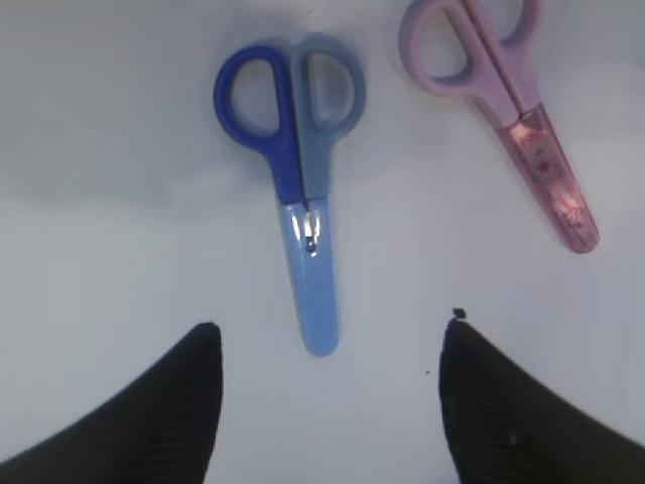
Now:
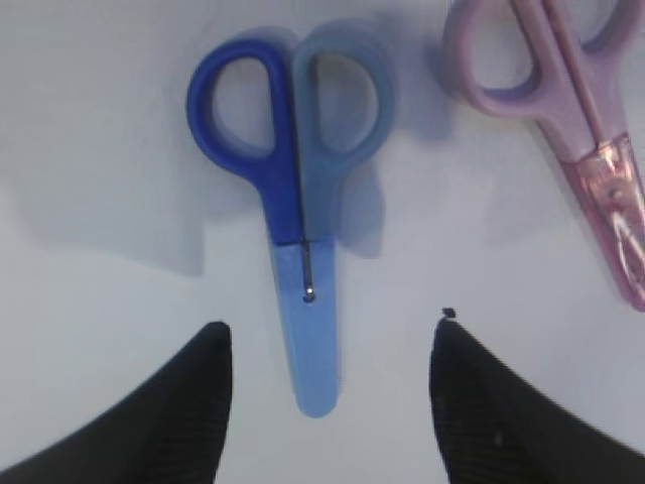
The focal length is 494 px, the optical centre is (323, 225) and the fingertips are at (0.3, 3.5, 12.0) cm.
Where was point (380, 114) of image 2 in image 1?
[356, 97]
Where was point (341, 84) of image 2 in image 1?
[326, 77]
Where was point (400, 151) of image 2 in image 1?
[373, 129]
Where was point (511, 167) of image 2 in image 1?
[458, 137]
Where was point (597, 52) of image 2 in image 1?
[511, 45]
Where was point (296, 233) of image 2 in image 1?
[298, 194]
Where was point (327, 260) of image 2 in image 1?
[324, 216]
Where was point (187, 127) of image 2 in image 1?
[214, 113]
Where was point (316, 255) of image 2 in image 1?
[315, 212]
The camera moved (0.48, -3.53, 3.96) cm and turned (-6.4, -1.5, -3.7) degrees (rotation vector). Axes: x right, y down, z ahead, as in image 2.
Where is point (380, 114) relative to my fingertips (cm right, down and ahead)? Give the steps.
Match in image 1: (356, 97)
Lens distortion: small
With the camera's turn undone = (356, 97) rotated by (6.4, 1.5, 3.7) degrees = (381, 39)
Shift in y = 39 - 114 = -75 px
Pixels from centre = 39 - 225 = -186 px
Depth = (focal length * move down - pixels from centre * move ahead) / shift = (494 * (-3.53) - (-186) * 3.96) / (-75) = (-1743.82 - (-736.56)) / (-75) = -1007.26 / (-75) = 13.4 cm
Right of the camera = (x - centre x) * depth / focal length = (380 - 323) * 13.4 / 494 = 1.5 cm
Down from the camera = (y - centre y) * depth / focal length = (114 - 225) * 13.4 / 494 = -3.0 cm
From the fingertips = (right, down, depth) - fingertips = (1.5, -3.0, 13.4) - (0.3, 3.5, 12.0) = (1.2, -6.5, 1.4) cm
Between the fingers? no
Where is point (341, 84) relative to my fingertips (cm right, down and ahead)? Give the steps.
Match in image 1: (326, 77)
Lens distortion: small
With the camera's turn undone = (326, 77) rotated by (6.4, 1.5, 3.7) degrees = (351, 15)
Shift in y = 15 - 84 = -69 px
Pixels from centre = 15 - 225 = -210 px
Depth = (focal length * move down - pixels from centre * move ahead) / shift = (494 * (-3.53) - (-210) * 3.96) / (-69) = (-1743.82 - (-831.6)) / (-69) = -912.22 / (-69) = 13.2 cm
Right of the camera = (x - centre x) * depth / focal length = (341 - 323) * 13.2 / 494 = 0.5 cm
Down from the camera = (y - centre y) * depth / focal length = (84 - 225) * 13.2 / 494 = -3.8 cm
From the fingertips = (right, down, depth) - fingertips = (0.5, -3.8, 13.2) - (0.3, 3.5, 12.0) = (0.2, -7.3, 1.2) cm
Between the fingers? no
